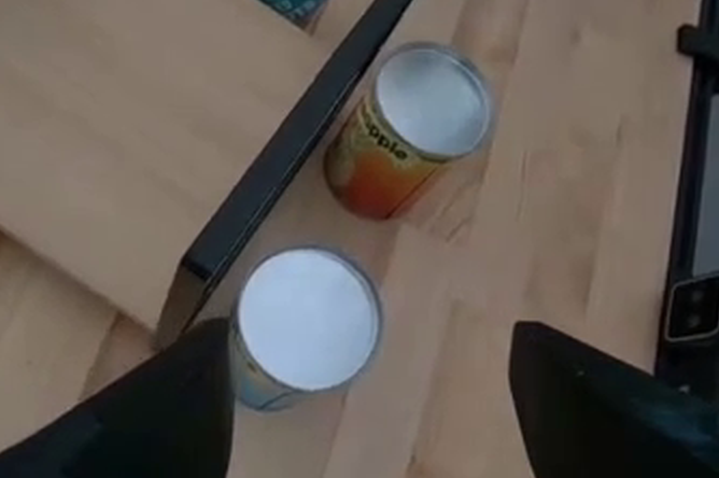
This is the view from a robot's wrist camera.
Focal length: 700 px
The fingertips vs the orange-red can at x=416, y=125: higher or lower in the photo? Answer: lower
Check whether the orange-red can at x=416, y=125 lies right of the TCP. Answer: yes
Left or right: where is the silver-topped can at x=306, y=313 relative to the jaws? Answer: left
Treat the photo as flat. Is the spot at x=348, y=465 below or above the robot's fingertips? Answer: below
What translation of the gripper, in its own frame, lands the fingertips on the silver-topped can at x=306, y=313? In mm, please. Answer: left: 16 mm, then down: 84 mm, then forward: 188 mm
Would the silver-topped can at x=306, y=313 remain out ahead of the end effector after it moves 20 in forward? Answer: no
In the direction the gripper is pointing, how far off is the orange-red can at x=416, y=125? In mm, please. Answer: 263 mm
